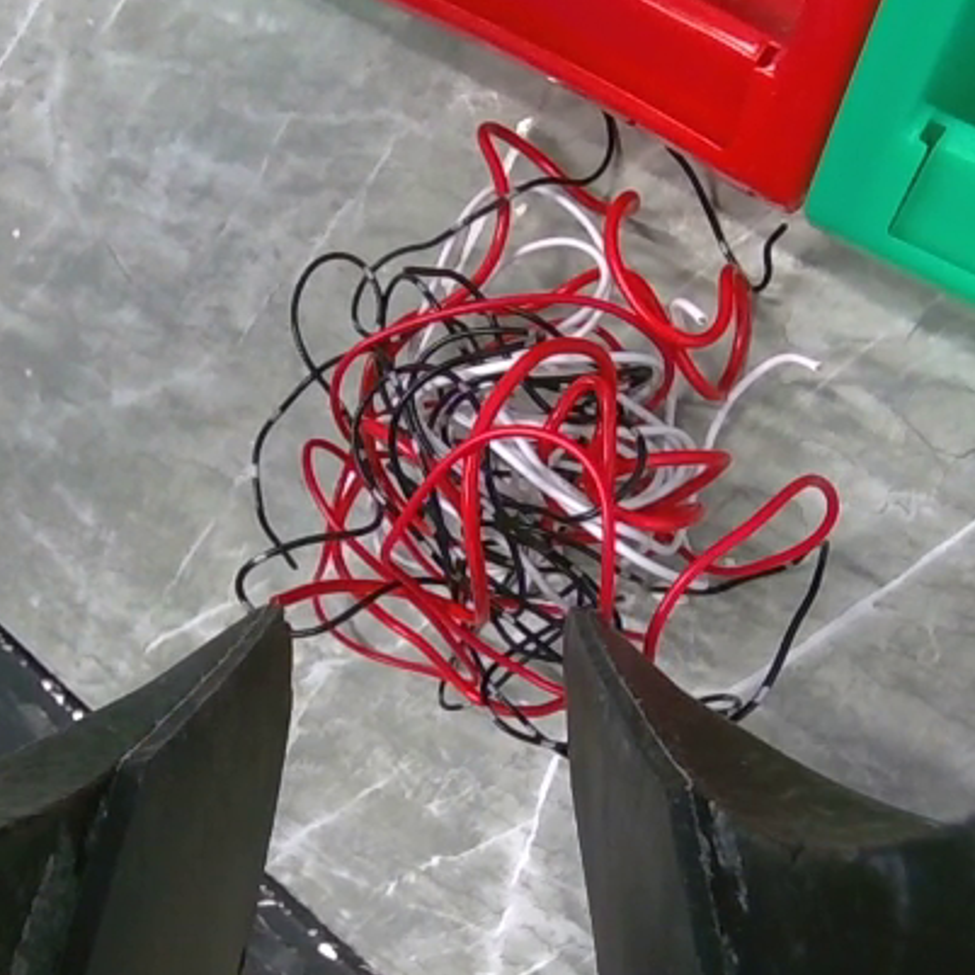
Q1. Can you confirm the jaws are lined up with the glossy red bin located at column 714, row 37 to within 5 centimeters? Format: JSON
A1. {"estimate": false}

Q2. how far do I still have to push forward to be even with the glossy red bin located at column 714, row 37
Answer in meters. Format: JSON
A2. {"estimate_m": 0.085}

